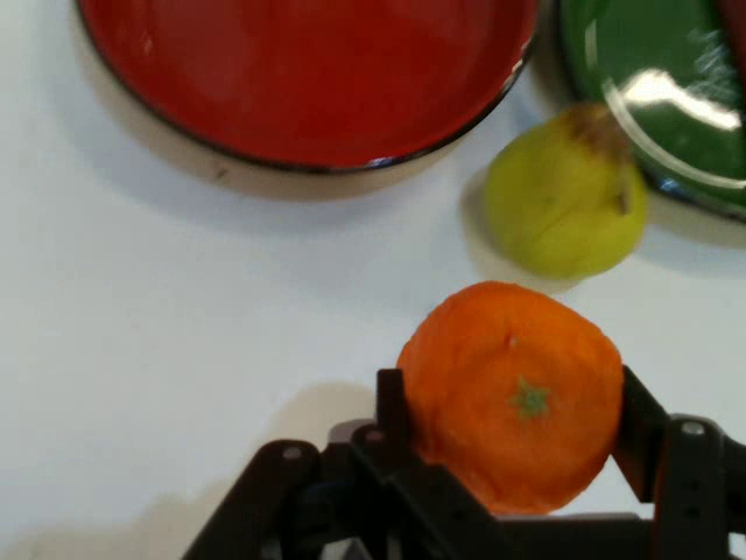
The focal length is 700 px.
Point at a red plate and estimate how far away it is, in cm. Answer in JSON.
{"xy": [304, 72], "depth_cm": 39.0}
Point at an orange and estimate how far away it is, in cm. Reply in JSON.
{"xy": [513, 396], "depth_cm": 15.5}
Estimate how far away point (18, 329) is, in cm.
33.7
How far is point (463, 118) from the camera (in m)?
0.366
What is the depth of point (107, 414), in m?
0.329
